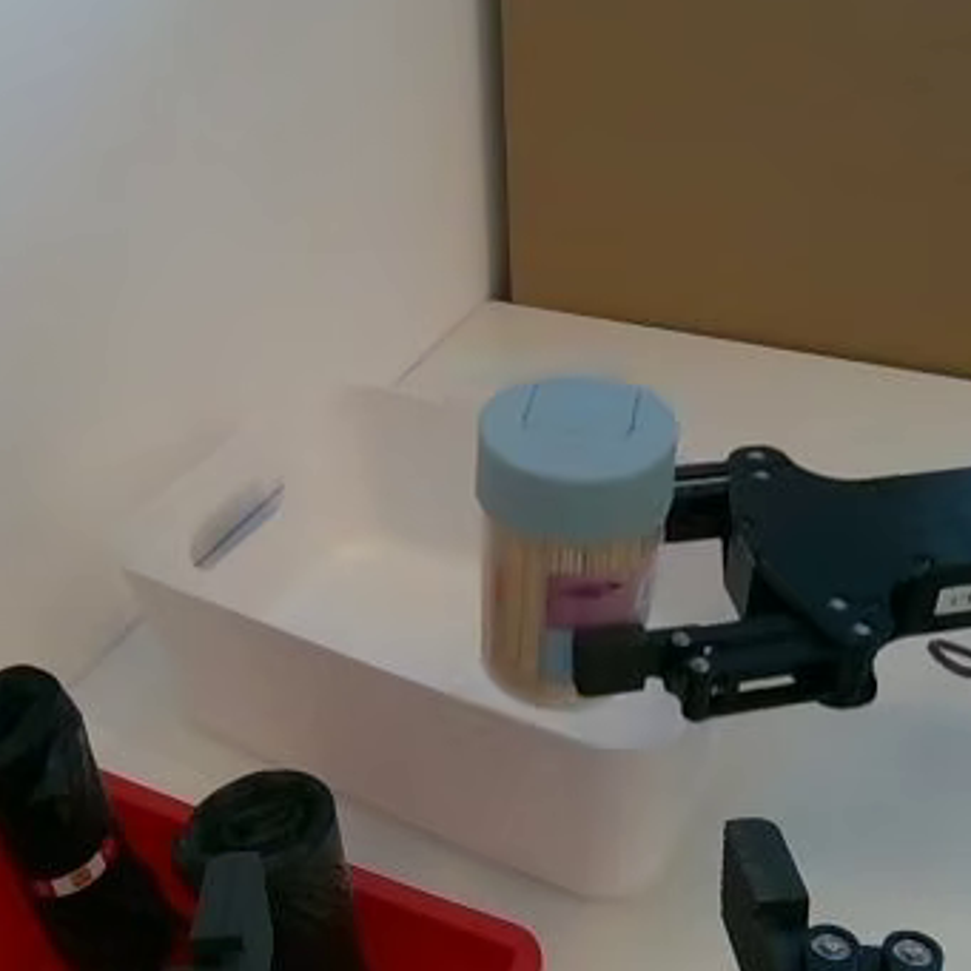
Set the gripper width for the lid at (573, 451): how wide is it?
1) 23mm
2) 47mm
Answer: 2)
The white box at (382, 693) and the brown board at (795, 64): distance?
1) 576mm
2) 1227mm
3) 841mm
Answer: 1)
